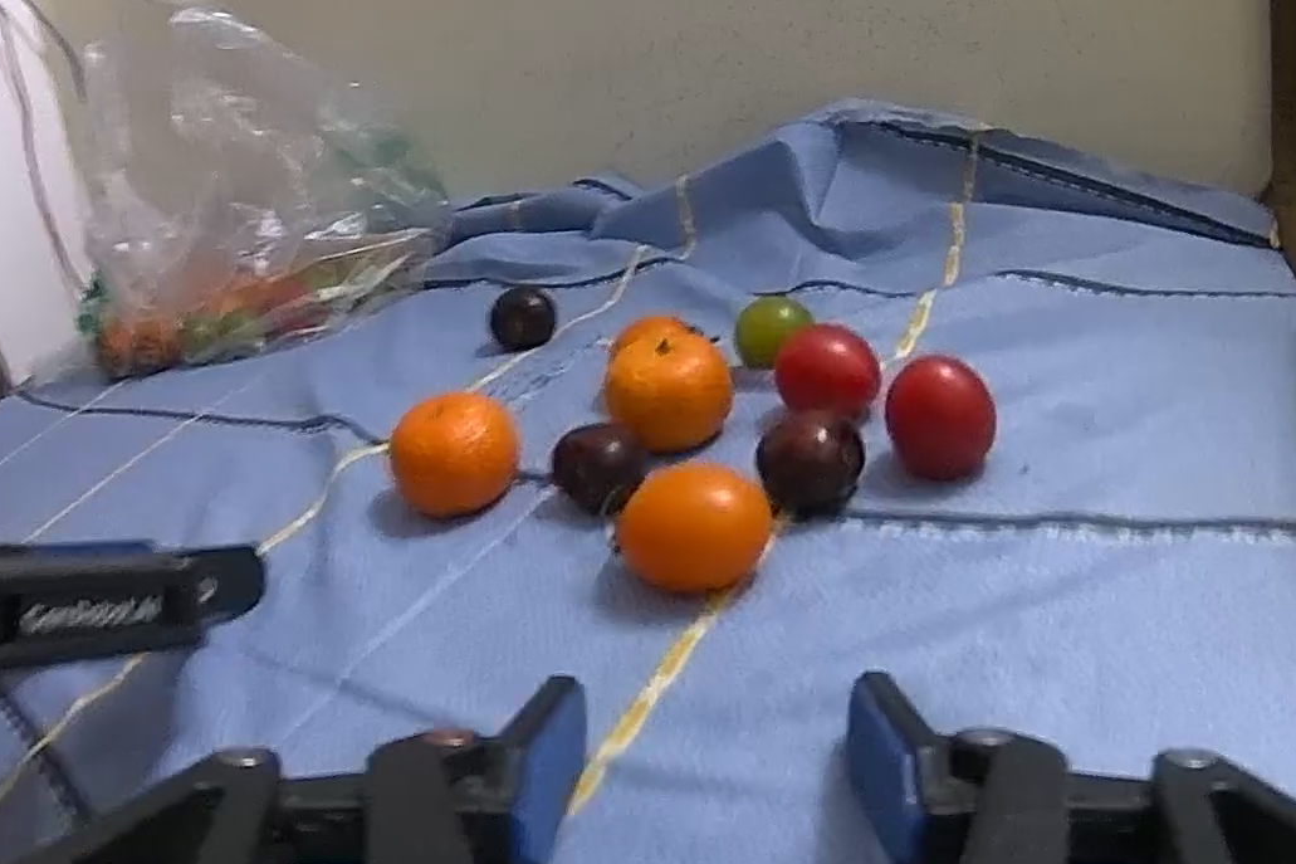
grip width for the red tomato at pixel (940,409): 3 centimetres
